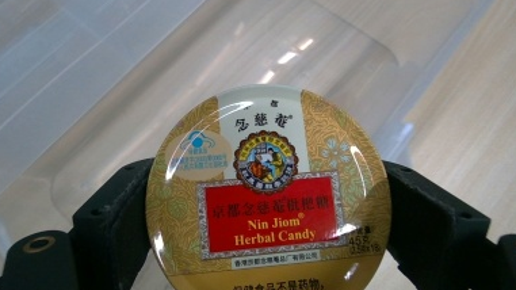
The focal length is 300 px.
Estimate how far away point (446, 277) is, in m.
0.069
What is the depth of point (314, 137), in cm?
8.2
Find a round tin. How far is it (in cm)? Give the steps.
Pixel: (267, 208)
Opposite edges: (146, 202), (389, 202)
Span in pixels = 389 - 146 = 243 px
Real span ~ 6.7 cm
Depth = focal length * real span / span in pixels = 300 * 6.7 / 243 = 8.3 cm
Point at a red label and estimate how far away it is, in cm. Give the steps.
Pixel: (255, 221)
Opposite edges: (207, 220), (333, 208)
Span in pixels = sqrt((333 - 207)**2 + (220 - 208)**2) = 127 px
Real span ~ 3.4 cm
Depth = focal length * real span / span in pixels = 300 * 3.4 / 127 = 8.0 cm
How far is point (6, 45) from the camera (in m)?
0.286
